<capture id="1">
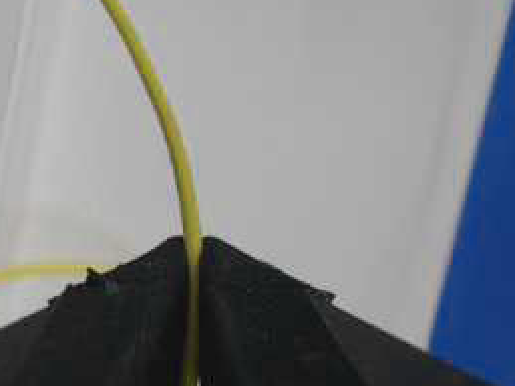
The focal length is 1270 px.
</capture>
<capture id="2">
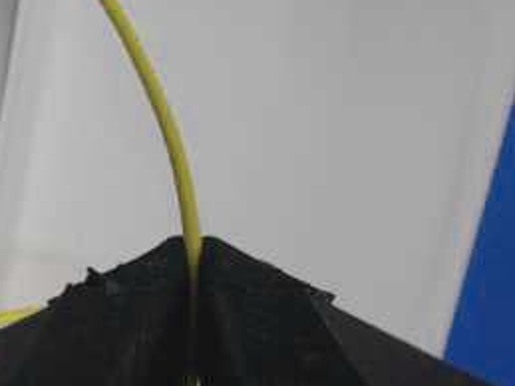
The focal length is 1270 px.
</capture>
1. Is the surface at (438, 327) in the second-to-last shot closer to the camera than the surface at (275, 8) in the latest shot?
no
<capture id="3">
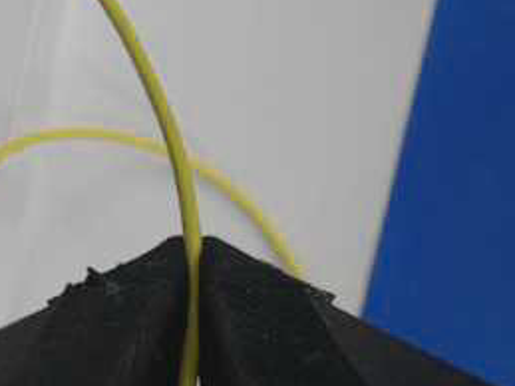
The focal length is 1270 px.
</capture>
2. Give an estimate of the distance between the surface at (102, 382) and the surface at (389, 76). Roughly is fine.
approximately 215 mm
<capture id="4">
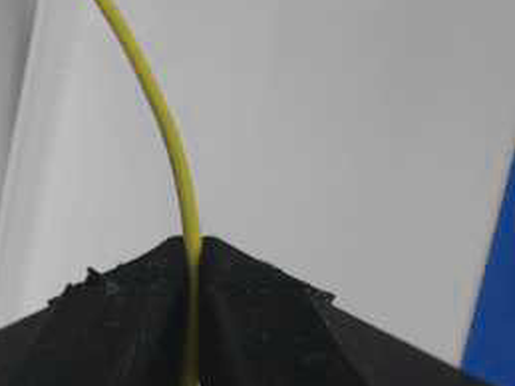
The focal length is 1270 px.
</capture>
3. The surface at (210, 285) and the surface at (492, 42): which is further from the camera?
the surface at (492, 42)
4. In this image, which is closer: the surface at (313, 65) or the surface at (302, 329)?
the surface at (302, 329)
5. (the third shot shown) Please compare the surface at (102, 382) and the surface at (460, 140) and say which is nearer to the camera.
the surface at (102, 382)
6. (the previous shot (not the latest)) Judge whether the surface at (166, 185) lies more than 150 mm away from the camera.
yes
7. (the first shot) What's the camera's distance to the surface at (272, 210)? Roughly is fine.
approximately 245 mm
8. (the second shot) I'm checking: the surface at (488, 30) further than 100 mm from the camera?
yes
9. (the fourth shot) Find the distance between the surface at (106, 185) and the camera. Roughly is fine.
approximately 216 mm
